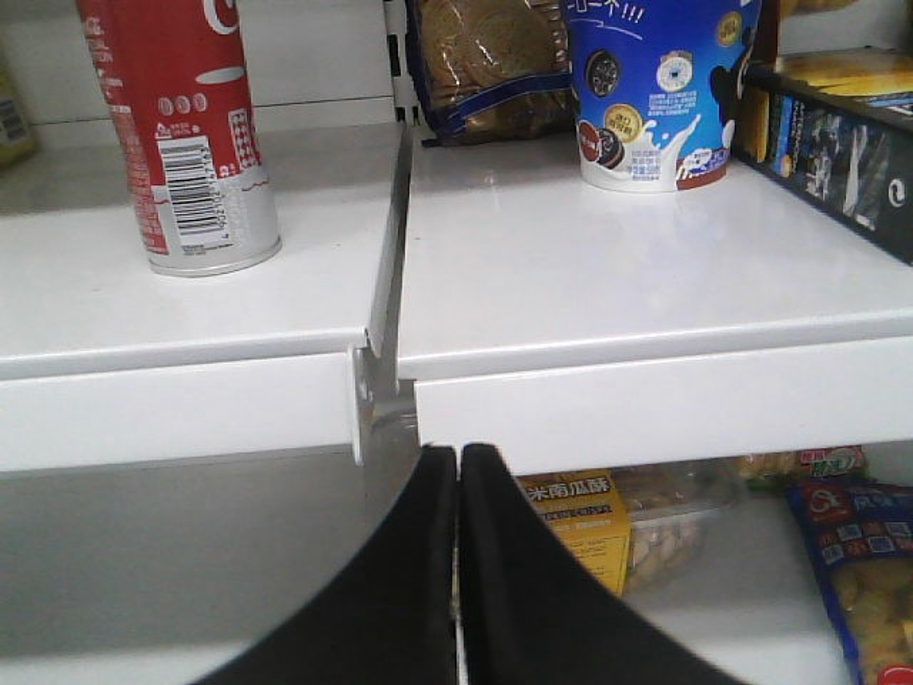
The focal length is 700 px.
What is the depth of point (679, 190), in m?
0.315
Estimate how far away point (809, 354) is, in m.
0.192
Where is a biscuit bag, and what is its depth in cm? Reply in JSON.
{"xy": [485, 57], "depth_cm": 41.1}
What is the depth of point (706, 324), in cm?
20.0
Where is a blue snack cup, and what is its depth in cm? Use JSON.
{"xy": [664, 92], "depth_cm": 29.3}
